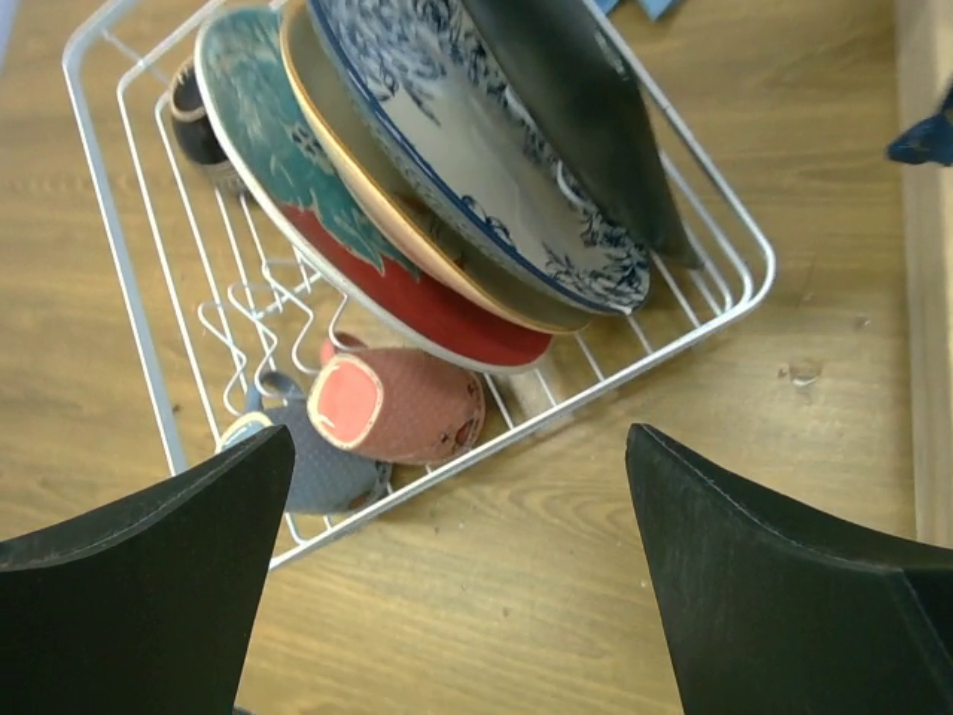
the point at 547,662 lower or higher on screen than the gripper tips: lower
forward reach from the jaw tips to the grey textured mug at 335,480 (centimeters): 7.6
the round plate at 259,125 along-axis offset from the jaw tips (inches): 5.0
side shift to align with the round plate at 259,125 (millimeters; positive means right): -76
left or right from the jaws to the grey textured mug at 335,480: left
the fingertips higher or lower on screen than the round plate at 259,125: lower
